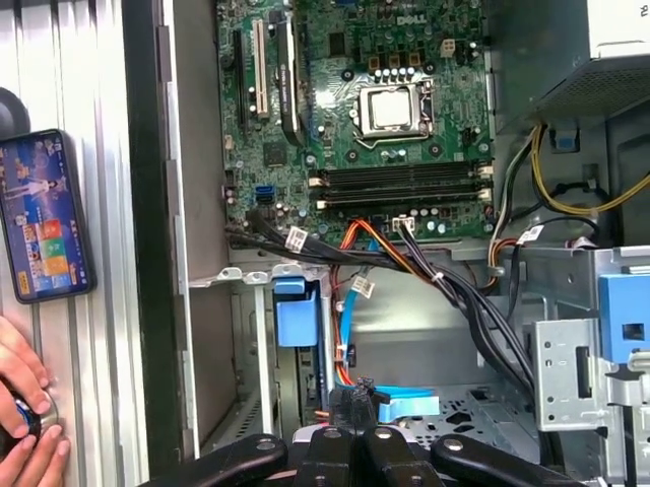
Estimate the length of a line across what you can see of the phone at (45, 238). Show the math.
Actual span: about 16.4 cm
Edge pixels: (28, 134), (56, 297)
Span in pixels = sqrt((56 - 28)^2 + (297 - 134)^2) = 165 px
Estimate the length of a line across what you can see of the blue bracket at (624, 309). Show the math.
Actual span: about 4.5 cm
Edge pixels: (624, 275), (624, 362)
Span in pixels = 362 - 275 = 87 px
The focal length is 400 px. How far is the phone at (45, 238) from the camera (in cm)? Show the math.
Distance = focal length * actual span / span in pixels = 400 * 16.4 / 165 = 39.8 cm
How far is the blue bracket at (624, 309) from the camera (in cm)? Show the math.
Distance = focal length * actual span / span in pixels = 400 * 4.5 / 87 = 20.7 cm
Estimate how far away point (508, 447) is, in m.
0.267
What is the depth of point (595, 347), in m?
0.215
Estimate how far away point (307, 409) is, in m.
0.233
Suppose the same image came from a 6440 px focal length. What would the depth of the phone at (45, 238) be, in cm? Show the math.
Distance = focal length * actual span / span in pixels = 6440 * 16.4 / 165 = 640.1 cm
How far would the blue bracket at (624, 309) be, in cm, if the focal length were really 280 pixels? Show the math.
Distance = focal length * actual span / span in pixels = 280 * 4.5 / 87 = 14.5 cm
